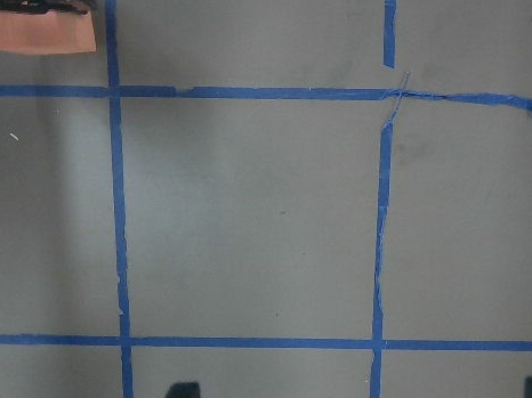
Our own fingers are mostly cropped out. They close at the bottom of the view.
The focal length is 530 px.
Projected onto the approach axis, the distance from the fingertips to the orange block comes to twenty-six centimetres.
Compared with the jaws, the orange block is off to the left.
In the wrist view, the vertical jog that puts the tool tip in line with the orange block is sixteen centimetres up.
